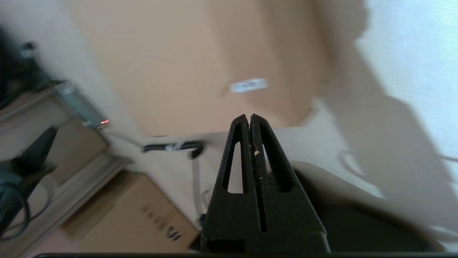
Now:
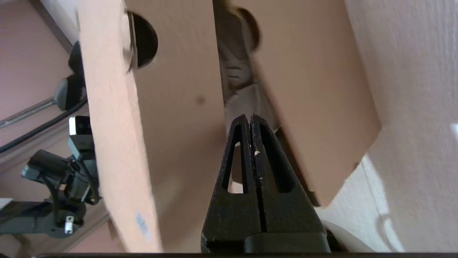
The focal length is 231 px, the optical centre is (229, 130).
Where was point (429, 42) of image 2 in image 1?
out of view
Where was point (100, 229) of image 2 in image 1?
[54, 234]
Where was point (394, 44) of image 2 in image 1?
out of view
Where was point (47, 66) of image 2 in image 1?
out of view
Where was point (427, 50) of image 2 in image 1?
out of view
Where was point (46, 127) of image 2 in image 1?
out of view
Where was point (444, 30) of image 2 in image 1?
out of view
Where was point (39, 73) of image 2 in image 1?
out of view
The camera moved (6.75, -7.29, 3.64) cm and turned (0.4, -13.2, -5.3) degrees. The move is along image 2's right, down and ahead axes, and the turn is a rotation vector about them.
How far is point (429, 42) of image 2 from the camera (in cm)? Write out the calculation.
In image 1: out of view, so can't triangulate
Depth ~ 17.1 cm
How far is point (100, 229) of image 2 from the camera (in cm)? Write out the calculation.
In image 1: (54, 234)
Lens distortion: small
Without the rotation = (54, 234) rotated by (-0.4, 13.2, 5.3) degrees = (119, 210)
Parallax in x = 119 - 100 = 19 px
Pixels from centre = 119 - 229 = -110 px
Depth = (focal length * move right - pixels from centre * move ahead) / parallax = (231 * 6.75 - (-110) * 3.64) / 19 = (1559.25 - (-400.4)) / 19 = 1959.65 / 19 = 103.1 cm
